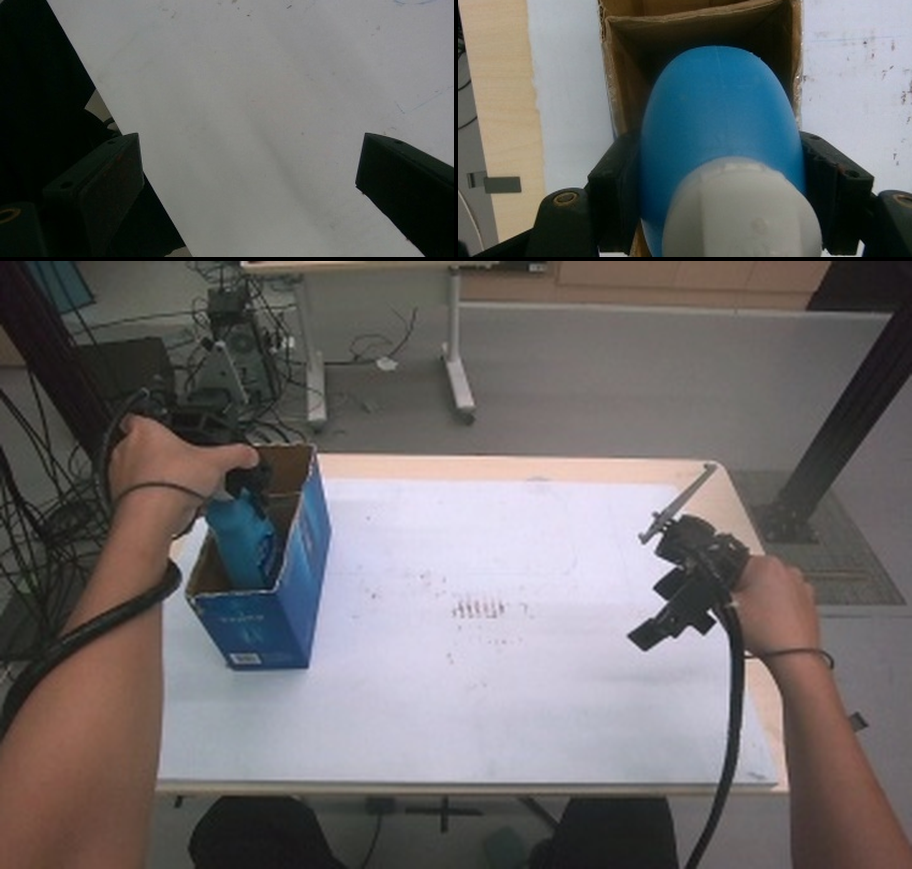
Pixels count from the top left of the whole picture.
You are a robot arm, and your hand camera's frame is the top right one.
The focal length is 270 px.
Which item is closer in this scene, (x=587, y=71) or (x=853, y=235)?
(x=853, y=235)

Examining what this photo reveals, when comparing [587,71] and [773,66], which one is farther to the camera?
[587,71]

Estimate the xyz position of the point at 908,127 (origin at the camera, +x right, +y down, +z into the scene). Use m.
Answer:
(0.260, -0.001, 0.299)

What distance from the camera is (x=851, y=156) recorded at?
0.305m

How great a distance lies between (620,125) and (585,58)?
0.195m

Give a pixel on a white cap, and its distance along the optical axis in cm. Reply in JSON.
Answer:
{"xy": [744, 222], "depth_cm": 5.3}

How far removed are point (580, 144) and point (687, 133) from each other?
27.1cm

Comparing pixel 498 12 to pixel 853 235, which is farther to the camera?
pixel 498 12

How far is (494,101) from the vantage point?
32.6cm

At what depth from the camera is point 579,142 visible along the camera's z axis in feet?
1.040

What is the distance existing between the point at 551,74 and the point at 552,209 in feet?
0.934

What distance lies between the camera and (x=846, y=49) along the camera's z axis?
289 mm

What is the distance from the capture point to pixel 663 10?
289mm

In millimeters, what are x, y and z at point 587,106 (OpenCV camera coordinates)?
(-114, -25, 311)

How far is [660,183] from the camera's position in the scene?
0.253 ft

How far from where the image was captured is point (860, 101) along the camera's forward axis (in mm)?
296

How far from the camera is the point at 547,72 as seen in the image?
1.009 ft

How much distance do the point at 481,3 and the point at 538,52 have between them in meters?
0.088
